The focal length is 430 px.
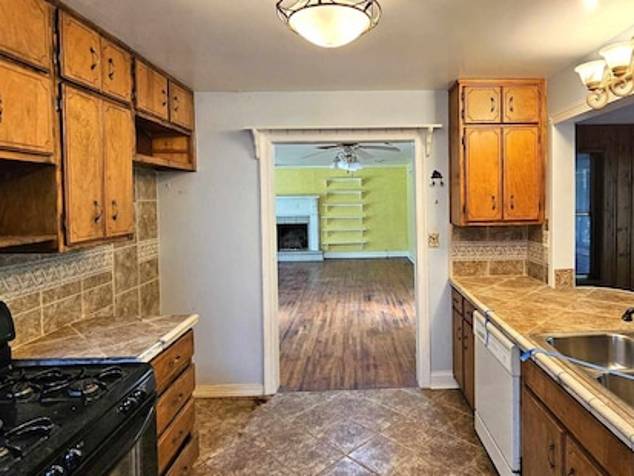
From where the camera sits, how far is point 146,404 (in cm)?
185

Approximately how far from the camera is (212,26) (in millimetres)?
2138

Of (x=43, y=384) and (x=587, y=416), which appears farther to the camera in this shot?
(x=43, y=384)

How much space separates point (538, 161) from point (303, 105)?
6.01ft

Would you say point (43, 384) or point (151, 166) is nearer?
point (43, 384)

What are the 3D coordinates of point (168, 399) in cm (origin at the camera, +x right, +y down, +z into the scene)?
(-70, 78, 227)

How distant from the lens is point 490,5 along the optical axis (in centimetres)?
176

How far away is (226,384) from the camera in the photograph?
3.67m

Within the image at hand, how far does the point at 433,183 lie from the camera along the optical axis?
3377 mm

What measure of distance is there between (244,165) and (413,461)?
7.83 feet

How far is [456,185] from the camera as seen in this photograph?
3.13 metres

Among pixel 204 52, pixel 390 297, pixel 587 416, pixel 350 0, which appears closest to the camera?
pixel 587 416

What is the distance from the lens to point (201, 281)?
3.62 metres

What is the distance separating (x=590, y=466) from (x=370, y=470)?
1.39m

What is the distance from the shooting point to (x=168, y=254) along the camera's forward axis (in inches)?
143

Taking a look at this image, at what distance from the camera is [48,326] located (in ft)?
8.10

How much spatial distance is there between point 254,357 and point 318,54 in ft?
7.81

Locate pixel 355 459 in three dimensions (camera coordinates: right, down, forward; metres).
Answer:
(0.25, 1.31, 2.65)

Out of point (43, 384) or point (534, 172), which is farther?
point (534, 172)

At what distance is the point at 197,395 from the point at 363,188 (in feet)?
26.0

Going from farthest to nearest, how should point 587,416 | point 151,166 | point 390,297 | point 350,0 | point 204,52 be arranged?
1. point 390,297
2. point 151,166
3. point 204,52
4. point 350,0
5. point 587,416

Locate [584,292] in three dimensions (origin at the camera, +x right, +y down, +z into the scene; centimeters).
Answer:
(179, 36, 271)

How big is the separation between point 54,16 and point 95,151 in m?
0.61
